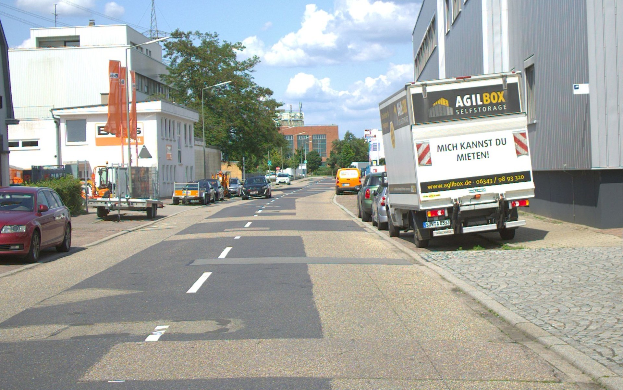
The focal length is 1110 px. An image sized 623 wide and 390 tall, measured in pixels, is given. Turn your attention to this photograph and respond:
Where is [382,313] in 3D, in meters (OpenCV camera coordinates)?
(0.80, 1.33, 12.21)

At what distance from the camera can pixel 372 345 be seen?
9.87 m

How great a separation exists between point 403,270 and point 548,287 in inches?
148

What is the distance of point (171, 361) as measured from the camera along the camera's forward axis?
9.16 m

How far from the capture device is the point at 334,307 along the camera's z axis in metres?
12.5

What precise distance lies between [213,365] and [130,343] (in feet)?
4.97

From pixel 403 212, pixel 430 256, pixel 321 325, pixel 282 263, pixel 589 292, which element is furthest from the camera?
pixel 403 212

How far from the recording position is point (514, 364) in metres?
9.01

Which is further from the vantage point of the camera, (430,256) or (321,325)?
(430,256)

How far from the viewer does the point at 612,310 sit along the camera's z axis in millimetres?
11648

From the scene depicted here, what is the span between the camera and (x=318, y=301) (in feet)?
43.6

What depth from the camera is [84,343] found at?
10417 mm

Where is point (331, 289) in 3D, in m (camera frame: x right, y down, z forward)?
(0.29, 1.29, 14.72)

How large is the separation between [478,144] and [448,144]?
0.58 m

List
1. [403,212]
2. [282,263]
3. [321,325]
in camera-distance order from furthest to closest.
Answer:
[403,212] → [282,263] → [321,325]

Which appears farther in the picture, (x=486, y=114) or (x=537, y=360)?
(x=486, y=114)

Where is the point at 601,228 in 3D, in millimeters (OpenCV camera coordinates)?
(6270, 798, 23884)

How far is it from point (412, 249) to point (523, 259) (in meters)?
4.76

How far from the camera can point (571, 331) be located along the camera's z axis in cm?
1053

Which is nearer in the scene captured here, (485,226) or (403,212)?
(485,226)

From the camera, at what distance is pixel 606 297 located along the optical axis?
1281cm

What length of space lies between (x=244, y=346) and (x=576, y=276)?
6.85 meters

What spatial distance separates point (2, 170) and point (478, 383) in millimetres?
27629
